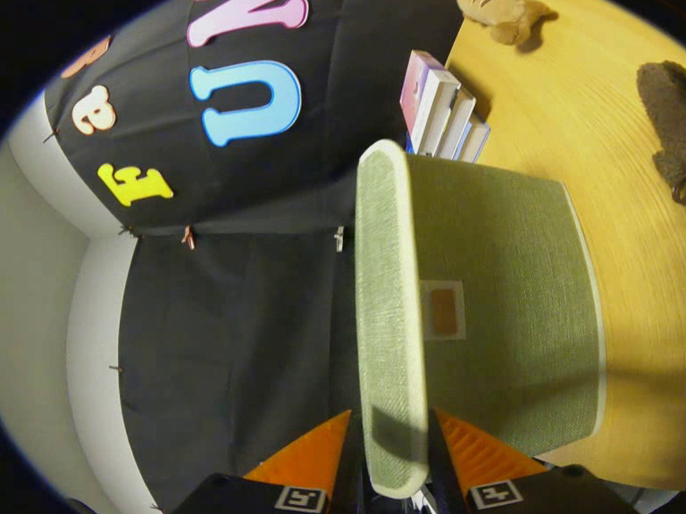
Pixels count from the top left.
Input: depth of the table at pixel (617, 229)
Answer in cm. Round it. Answer in JSON.
Output: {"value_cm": 16}
Input: If you measured straight from the table at pixel (617, 229) to the surface at (436, 132) with a ruler, what would you get, in cm? Round it. Answer in JSON.
Output: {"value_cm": 30}
Input: How far away does the surface at (423, 166) sit from the point where this was shot, in cm? Round it. Answer in JSON.
Output: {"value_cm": 20}
